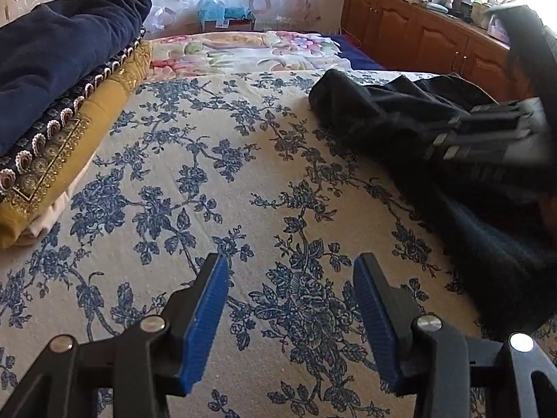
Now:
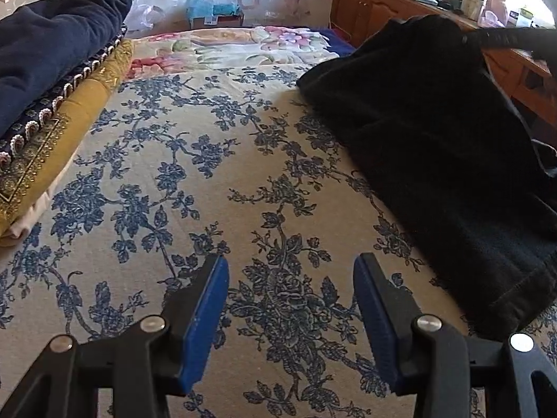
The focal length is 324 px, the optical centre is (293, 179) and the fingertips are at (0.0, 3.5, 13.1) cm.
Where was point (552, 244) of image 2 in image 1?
out of view
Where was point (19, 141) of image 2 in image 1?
[40, 140]
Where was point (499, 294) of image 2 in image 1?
[510, 299]
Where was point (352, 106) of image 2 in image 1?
[369, 115]
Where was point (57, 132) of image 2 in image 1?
[78, 132]
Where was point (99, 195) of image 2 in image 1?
[120, 196]
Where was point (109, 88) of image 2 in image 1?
[128, 89]
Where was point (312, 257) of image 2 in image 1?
[333, 261]
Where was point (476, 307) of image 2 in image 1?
[488, 312]
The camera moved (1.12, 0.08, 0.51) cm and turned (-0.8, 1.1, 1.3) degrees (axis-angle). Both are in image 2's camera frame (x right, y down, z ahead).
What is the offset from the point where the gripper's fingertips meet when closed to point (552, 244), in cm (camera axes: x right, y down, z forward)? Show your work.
Match in image 1: out of view, so can't triangulate
Depth ≈ 20.5 cm
Right of the camera ≈ 22.0 cm
Down from the camera ≈ 5.5 cm
Offset = (right, down, depth) − fingertips = (22.0, 5.5, 20.5) − (0.0, 3.5, 13.1) = (22.0, 2.0, 7.4) cm
Between the fingers? no
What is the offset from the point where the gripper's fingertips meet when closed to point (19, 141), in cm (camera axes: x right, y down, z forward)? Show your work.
Match in image 1: (40, 140)
Lens distortion: too large to triangulate
Depth ≈ 15.3 cm
Right of the camera ≈ -17.8 cm
Down from the camera ≈ -2.4 cm
Offset = (right, down, depth) − fingertips = (-17.8, -2.4, 15.3) − (0.0, 3.5, 13.1) = (-17.8, -5.9, 2.2) cm
Between the fingers? no
